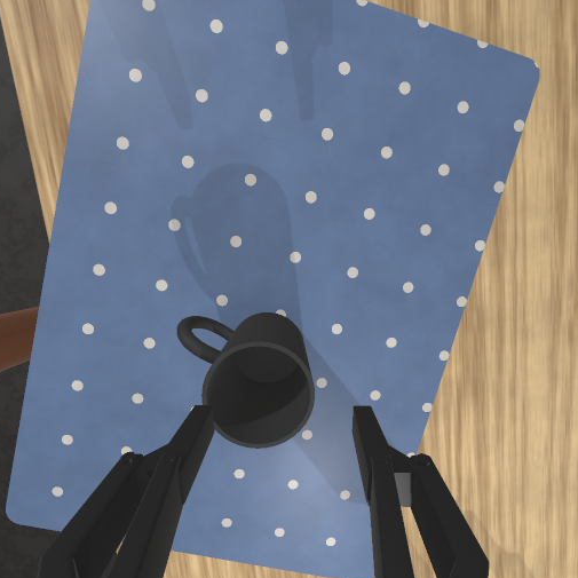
how far do I still have to push forward to be even with the mug
=> About 138 millimeters along the axis.
Is the closest approach of the TCP's axis to the mug within 36 millimeters? Write 1 for yes and 0 for no.
=> 0
How far is the surface at x=552, y=20 displaced sideways from the gripper fingers?
=> It comes to 225 millimeters to the right.
How far away is the surface at x=172, y=385 from the hand's fingertips?
=> Something like 189 millimeters.
How far to the side of the end effector does the surface at x=247, y=337 lie?
=> Approximately 27 millimeters to the left.
For the tool to point directly at the surface at x=552, y=20, does it move up or down in the camera picture?
=> Looks like up.
